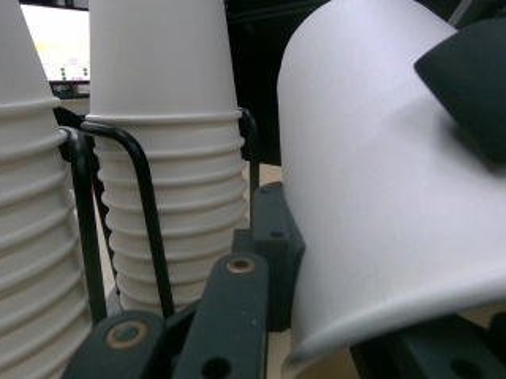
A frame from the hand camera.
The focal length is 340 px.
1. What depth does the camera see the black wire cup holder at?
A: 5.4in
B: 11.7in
A
